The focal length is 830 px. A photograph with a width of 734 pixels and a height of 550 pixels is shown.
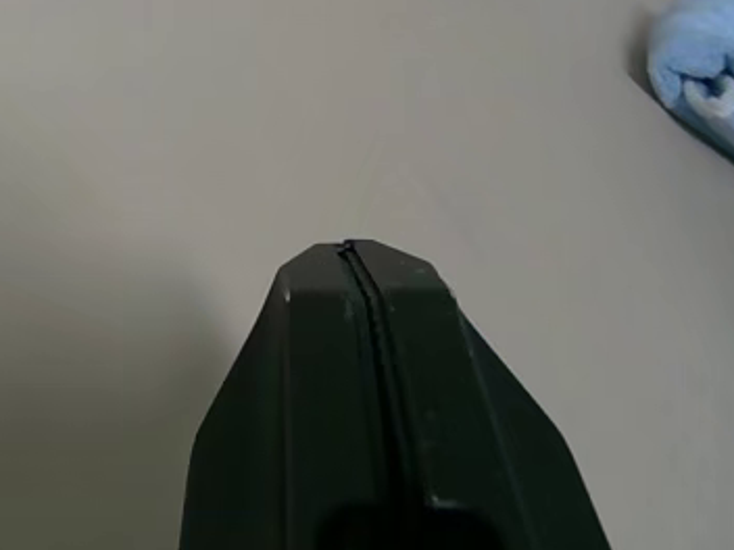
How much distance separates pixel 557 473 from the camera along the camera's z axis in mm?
67

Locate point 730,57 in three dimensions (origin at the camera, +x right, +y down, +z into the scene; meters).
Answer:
(0.180, -0.110, 0.427)

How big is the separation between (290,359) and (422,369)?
11 millimetres

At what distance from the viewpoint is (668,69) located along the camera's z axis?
1.432 ft

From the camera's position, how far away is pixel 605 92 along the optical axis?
419 millimetres

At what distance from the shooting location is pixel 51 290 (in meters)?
0.140

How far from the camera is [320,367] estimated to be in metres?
0.069

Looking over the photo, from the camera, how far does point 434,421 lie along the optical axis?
0.216 ft

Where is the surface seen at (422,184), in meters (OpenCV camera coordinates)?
(0.016, -0.027, 0.245)

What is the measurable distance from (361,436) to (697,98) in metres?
0.417

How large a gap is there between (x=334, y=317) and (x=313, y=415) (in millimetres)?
11

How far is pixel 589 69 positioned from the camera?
42.6cm

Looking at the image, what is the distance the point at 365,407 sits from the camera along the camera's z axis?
0.220ft

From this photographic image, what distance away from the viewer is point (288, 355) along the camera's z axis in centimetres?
6.9

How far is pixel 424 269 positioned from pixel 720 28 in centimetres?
40.4

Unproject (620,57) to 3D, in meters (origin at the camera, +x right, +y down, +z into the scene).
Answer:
(0.140, -0.122, 0.469)
